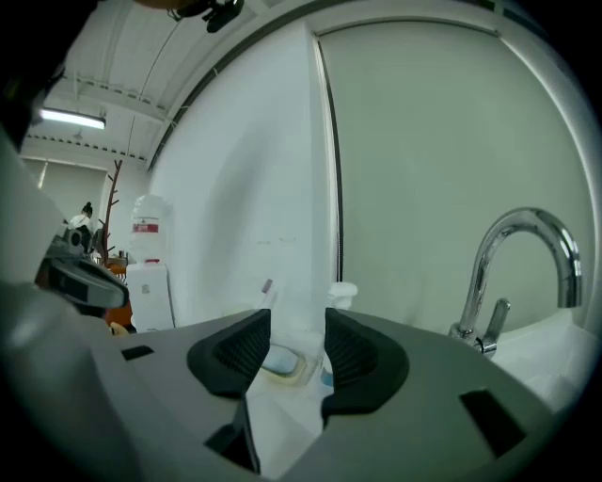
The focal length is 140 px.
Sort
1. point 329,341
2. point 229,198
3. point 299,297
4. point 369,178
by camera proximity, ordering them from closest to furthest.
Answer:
point 329,341, point 299,297, point 369,178, point 229,198

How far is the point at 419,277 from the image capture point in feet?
0.954

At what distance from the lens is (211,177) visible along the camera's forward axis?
49.2 cm

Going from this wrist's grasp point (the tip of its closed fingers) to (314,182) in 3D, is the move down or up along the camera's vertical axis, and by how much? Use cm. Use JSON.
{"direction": "up", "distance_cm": 17.6}

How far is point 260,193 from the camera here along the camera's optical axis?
0.349 metres

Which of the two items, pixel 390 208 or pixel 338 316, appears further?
pixel 390 208

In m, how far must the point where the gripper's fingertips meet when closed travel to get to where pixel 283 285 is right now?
0.206

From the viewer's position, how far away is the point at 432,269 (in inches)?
10.91

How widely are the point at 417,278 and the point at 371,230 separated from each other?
174mm

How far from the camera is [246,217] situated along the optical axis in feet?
1.209

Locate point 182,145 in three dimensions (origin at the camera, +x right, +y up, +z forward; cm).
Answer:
(-95.7, 75.6, 82.7)

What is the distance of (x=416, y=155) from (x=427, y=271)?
0.313m

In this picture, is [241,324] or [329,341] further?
[329,341]

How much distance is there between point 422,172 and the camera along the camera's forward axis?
0.954ft

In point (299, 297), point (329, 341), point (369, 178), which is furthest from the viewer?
point (369, 178)

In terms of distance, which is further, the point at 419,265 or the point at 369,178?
the point at 369,178

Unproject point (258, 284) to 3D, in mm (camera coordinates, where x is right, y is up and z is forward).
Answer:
(-108, -116, 341)

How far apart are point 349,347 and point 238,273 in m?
0.373

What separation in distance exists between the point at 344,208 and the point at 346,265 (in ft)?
0.532

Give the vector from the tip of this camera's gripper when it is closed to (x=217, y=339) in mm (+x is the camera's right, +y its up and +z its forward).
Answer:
(-30, 8, -56)

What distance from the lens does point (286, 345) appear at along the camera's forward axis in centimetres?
25.2

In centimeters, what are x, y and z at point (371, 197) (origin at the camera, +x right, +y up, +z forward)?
(19.1, 11.3, 35.7)

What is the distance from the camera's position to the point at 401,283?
12.29 inches

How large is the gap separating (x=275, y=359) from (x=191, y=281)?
0.567 meters

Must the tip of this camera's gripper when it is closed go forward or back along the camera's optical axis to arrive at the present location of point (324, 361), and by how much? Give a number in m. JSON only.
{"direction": "forward", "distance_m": 0.103}

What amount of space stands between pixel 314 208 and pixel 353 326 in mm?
247

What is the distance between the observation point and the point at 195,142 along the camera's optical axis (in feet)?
2.185
